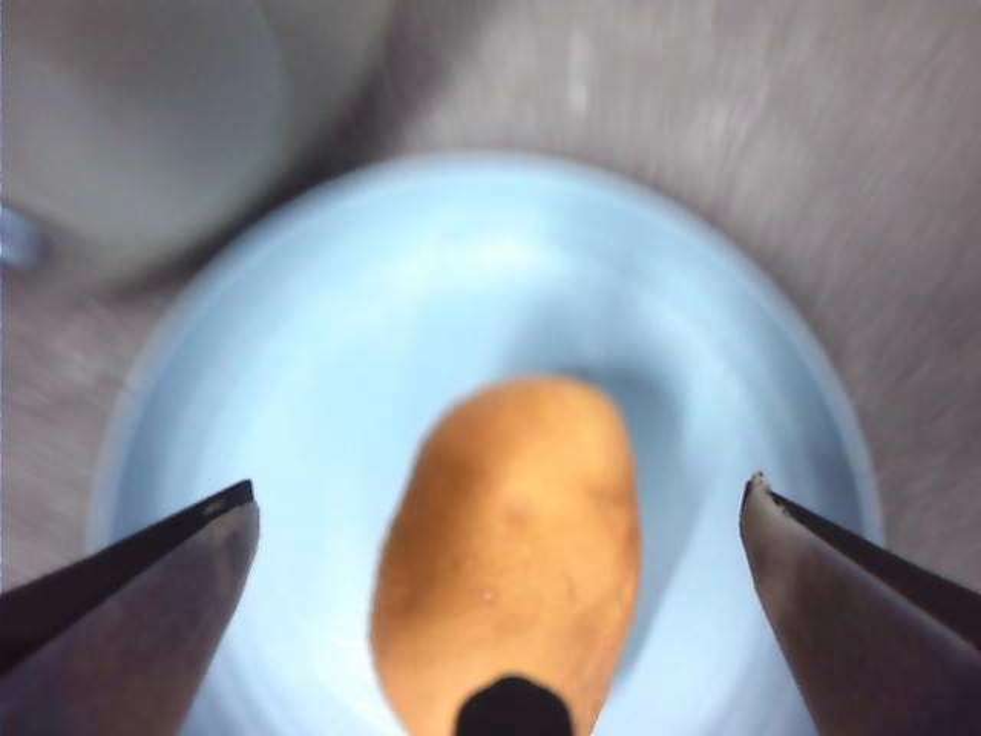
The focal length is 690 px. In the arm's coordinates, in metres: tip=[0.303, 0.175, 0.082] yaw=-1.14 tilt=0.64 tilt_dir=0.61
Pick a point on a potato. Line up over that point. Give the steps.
Potato: pixel (509, 574)
Going straight down, the gripper lands at: (507, 502)
Gap right in the image ≈ 0.001 m
Gap up in the image ≈ -0.014 m
Image right, in the arm's axes = (cos(yaw), sin(yaw)) = (cos(-1.14), sin(-1.14)) = (0.418, -0.909)
Image up, in the arm's axes = (-sin(yaw), cos(yaw)) = (0.909, 0.418)
Move = gap right × image right + gap up × image up = 0.001 × (0.418, -0.909) + (-0.014) × (0.909, 0.418) = (-0.012, -0.007) m
New position = tip + move = (0.303, 0.175) + (-0.012, -0.007) = (0.291, 0.168) m
Distance to move = √((-0.012)² + (-0.007)²) = 0.014 m
Lined up before the move (within 0.02 m)? 0.014 < 0.02, so yes
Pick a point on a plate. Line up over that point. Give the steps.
Plate: pixel (417, 282)
Going straight down, the gripper lands at: (507, 502)
Gap right in the image ≈ -0.034 m
Gap up in the image ≈ 0.068 m
Image right, in the arm's axes = (cos(yaw), sin(yaw)) = (cos(-1.14), sin(-1.14)) = (0.418, -0.909)
Image up, in the arm's axes = (-sin(yaw), cos(yaw)) = (0.909, 0.418)
Move = gap right × image right + gap up × image up = -0.034 × (0.418, -0.909) + 0.068 × (0.909, 0.418) = (0.048, 0.059) m
New position = tip + move = (0.303, 0.175) + (0.048, 0.059) = (0.351, 0.234) m
Distance to move = √(0.048² + 0.059²) = 0.076 m
Lined up before the move (within 0.02 m)? 0.076 ≥ 0.02, so no
